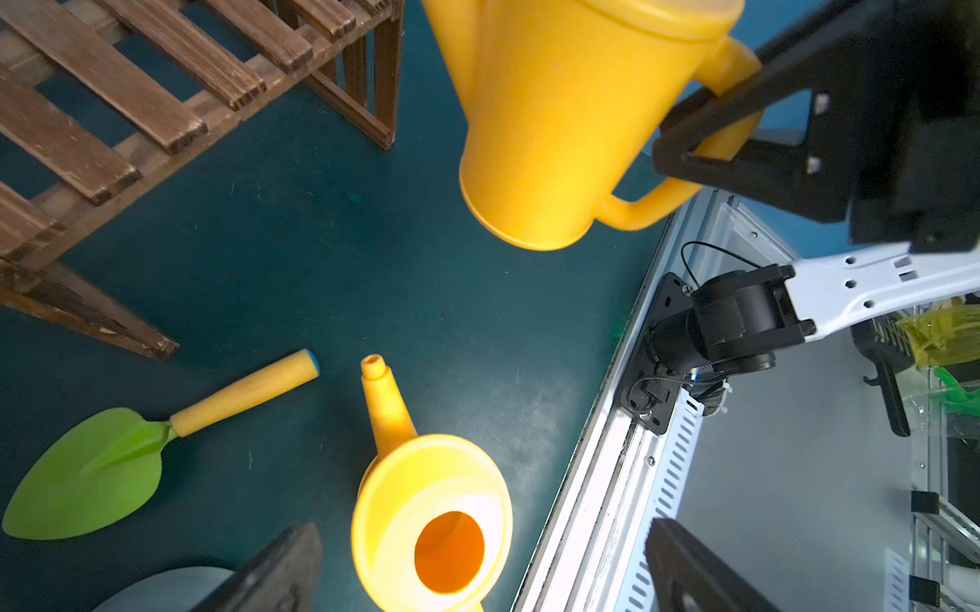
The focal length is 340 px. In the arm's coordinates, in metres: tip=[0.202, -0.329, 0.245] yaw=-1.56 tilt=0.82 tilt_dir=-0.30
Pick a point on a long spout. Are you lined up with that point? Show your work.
Long spout: at (393, 426)
Where the gripper would land if lowered vertically: (425, 477)
Gap right in the image ~ -0.018 m
Gap up in the image ~ 0.027 m
Image right, in the arm's axes = (cos(yaw), sin(yaw)) = (cos(-1.56), sin(-1.56)) = (0.011, -1.000)
Image up, in the arm's axes = (-sin(yaw), cos(yaw)) = (1.000, 0.011)
Move = gap right * image right + gap up * image up = -0.018 * (0.011, -1.000) + 0.027 * (1.000, 0.011) = (0.027, 0.018) m
Goal = tip + move = (0.202, -0.329) + (0.027, 0.018) = (0.229, -0.311) m
Distance to move = sqrt(0.027**2 + 0.018**2) = 0.032 m
Lined up (within 0.02 m)? 0.032 >= 0.02, so no
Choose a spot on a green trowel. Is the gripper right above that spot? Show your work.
Green trowel: at (93, 477)
Where the gripper would land if lowered vertically: (425, 477)
Gap right in the image ~ -0.201 m
Gap up in the image ~ -0.001 m
Image right, in the arm's axes = (cos(yaw), sin(yaw)) = (cos(-1.56), sin(-1.56)) = (0.011, -1.000)
Image up, in the arm's axes = (-sin(yaw), cos(yaw)) = (1.000, 0.011)
Move = gap right * image right + gap up * image up = -0.201 * (0.011, -1.000) + (-0.001) * (1.000, 0.011) = (-0.003, 0.201) m
Goal = tip + move = (0.202, -0.329) + (-0.003, 0.201) = (0.199, -0.128) m
Distance to move = sqrt((-0.003)**2 + 0.201**2) = 0.201 m
Lined up (within 0.02 m)? 0.201 >= 0.02, so no
